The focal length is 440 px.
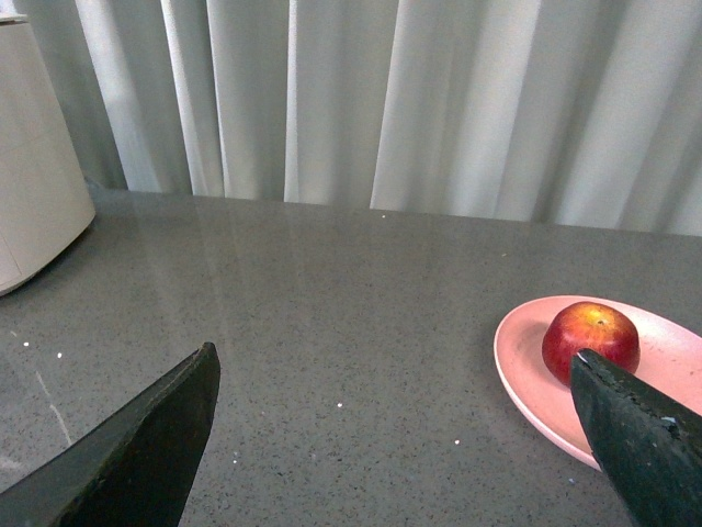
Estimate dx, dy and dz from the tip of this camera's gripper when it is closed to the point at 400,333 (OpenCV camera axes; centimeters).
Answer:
(4.6, 4.7, 37.0)

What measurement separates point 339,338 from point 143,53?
1.786 ft

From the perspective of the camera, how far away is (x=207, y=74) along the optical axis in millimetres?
655

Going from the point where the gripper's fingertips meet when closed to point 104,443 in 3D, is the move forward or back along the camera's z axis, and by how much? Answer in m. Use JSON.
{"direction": "back", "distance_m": 0.033}

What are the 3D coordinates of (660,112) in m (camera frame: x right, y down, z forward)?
(0.418, -0.211, 0.583)

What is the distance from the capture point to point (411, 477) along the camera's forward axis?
330 mm

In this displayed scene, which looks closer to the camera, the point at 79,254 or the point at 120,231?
the point at 79,254

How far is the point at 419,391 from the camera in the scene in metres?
0.402

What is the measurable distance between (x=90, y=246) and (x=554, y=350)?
62.3 cm

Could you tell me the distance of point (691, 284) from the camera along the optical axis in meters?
0.551

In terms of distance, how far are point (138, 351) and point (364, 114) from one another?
1.515ft

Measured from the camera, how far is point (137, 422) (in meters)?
0.073

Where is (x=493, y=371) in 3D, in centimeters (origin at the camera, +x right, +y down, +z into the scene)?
(13.8, 9.8, 42.2)

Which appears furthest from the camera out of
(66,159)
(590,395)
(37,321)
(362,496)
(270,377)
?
(66,159)

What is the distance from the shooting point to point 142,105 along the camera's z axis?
700 mm

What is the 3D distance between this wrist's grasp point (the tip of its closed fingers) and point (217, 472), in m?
0.288

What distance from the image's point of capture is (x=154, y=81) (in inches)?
27.21

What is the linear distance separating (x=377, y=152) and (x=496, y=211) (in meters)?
0.213

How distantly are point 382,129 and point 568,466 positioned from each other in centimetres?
49.1

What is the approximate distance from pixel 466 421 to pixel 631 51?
20.29 inches

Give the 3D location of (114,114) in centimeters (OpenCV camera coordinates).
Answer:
(-38.8, -25.5, 71.5)

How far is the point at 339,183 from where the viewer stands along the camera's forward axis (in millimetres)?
738

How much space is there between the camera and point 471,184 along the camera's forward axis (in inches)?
27.22

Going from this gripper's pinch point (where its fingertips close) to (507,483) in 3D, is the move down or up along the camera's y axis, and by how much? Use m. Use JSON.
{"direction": "down", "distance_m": 0.139}

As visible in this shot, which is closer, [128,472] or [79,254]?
[128,472]

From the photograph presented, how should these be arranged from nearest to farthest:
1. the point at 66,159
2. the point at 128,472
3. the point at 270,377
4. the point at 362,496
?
the point at 128,472
the point at 362,496
the point at 270,377
the point at 66,159

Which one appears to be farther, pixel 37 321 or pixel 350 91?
pixel 350 91
